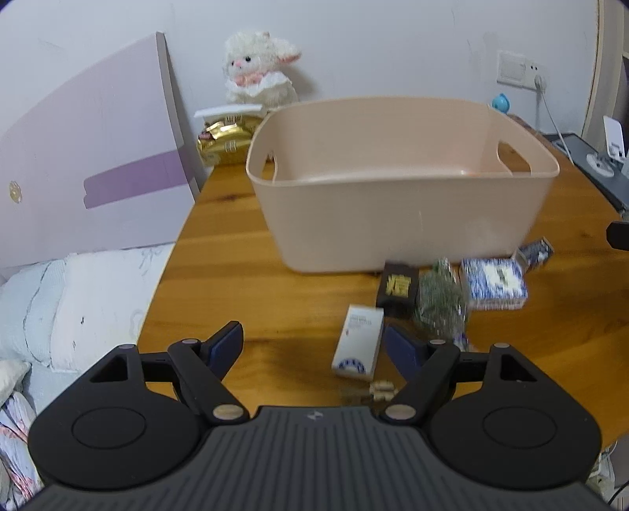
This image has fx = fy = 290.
[INFO] sensor-to-surface at 144,95 distance (inches): 19.8
[INFO] the surface at 552,230 z-depth (inches): 11.8
[INFO] the surface at 118,191 distance from lens (inches): 25.2
[INFO] distant one of the surface at 82,270, the surface at 458,228: surface at 82,270
[INFO] d(the surface at 82,270, the surface at 118,191) (inches): 13.0
